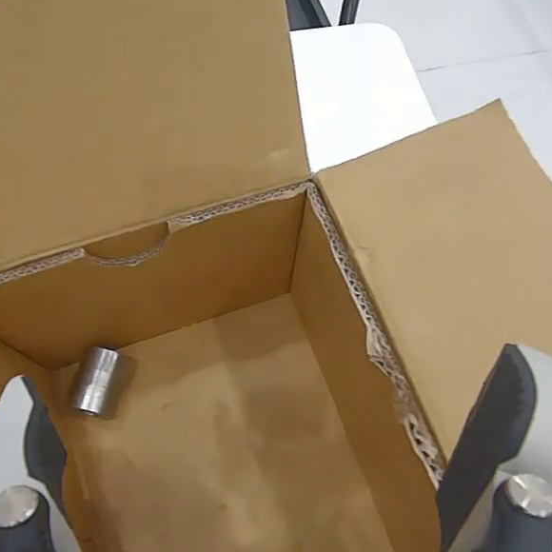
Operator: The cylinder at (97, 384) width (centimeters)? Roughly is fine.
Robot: Around 4 centimeters, I'd say.
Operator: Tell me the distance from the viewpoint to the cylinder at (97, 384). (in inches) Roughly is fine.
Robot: Close to 14 inches.
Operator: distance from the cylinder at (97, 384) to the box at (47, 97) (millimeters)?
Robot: They're about 210 millimeters apart.
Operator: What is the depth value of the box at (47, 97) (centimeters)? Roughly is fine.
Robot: It's 22 centimeters away.
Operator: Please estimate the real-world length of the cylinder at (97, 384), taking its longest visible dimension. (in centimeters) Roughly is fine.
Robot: It's about 5 centimeters long.
